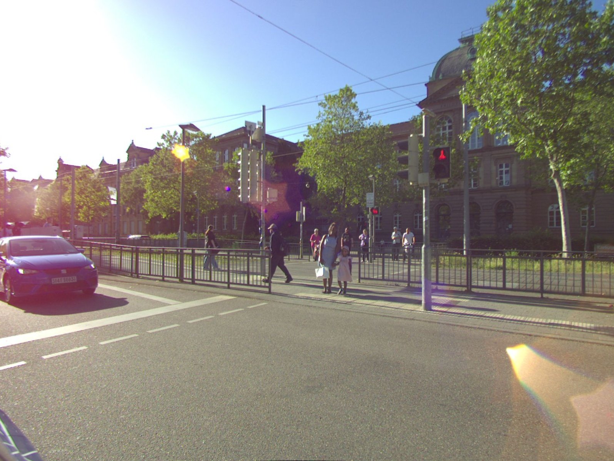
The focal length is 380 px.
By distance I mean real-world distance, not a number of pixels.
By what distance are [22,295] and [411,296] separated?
27.4 feet

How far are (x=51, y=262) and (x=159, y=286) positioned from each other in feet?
8.84

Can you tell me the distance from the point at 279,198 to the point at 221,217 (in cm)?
4824

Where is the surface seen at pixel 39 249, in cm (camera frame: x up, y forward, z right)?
(-54, 1103, -777)

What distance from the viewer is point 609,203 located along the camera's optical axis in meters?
42.2

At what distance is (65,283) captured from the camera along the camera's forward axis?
8.62m

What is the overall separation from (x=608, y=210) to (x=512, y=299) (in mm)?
44671

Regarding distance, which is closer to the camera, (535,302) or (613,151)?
(535,302)

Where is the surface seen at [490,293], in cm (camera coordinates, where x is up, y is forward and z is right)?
(-140, 882, 420)

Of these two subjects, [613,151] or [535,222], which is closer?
[613,151]

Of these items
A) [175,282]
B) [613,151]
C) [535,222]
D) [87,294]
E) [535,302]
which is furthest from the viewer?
[535,222]

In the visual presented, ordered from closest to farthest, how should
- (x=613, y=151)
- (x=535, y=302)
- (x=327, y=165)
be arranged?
(x=535, y=302), (x=613, y=151), (x=327, y=165)

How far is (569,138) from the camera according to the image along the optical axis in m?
15.8

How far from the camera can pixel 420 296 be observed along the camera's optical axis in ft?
28.3

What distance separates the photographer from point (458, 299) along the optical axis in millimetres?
8104

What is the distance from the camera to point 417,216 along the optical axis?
58.7 metres

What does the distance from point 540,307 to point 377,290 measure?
3.48 metres

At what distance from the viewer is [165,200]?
155 ft

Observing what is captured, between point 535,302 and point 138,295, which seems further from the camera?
point 138,295

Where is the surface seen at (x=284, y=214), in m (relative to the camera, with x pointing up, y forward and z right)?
(2.01, 51.36, -3.00)

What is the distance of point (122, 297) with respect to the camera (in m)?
9.29

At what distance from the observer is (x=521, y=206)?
43608mm

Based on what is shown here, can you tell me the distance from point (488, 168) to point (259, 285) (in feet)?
140
